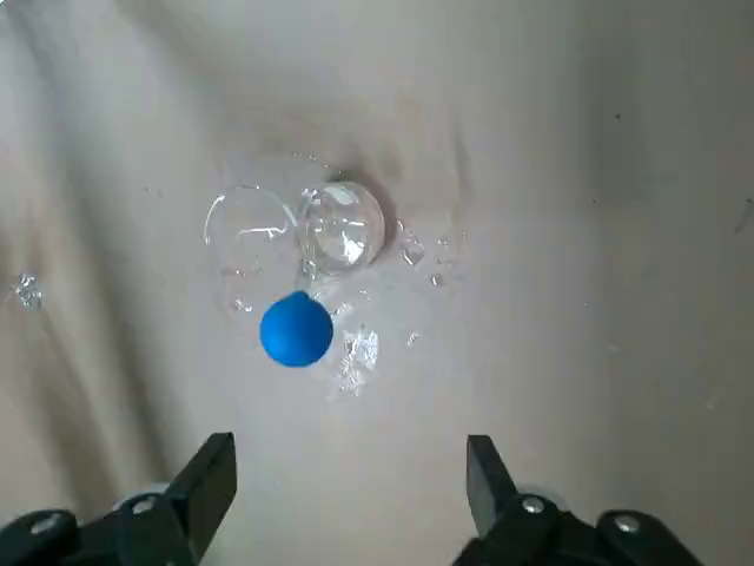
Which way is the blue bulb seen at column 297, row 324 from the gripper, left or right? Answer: left
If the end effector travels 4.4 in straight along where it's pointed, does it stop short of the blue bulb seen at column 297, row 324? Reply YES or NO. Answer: NO
